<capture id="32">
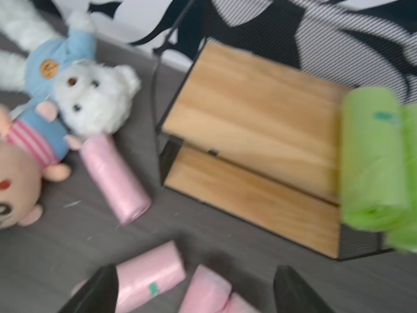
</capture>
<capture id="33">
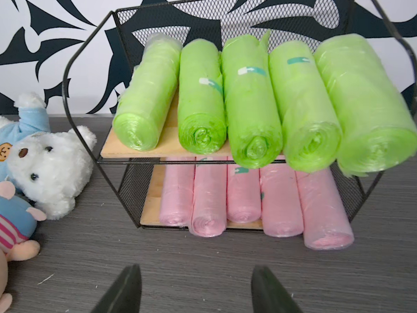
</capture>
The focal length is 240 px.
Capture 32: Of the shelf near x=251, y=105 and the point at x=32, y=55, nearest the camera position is the shelf near x=251, y=105.
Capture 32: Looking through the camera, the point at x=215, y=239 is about fifteen inches away.
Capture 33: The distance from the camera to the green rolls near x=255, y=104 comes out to eight inches.
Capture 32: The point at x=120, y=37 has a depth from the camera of twenty-two inches.
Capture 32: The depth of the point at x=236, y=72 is twelve inches.
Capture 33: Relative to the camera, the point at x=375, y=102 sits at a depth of seven inches.
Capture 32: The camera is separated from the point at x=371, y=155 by eight inches.
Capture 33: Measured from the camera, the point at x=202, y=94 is eight inches away.
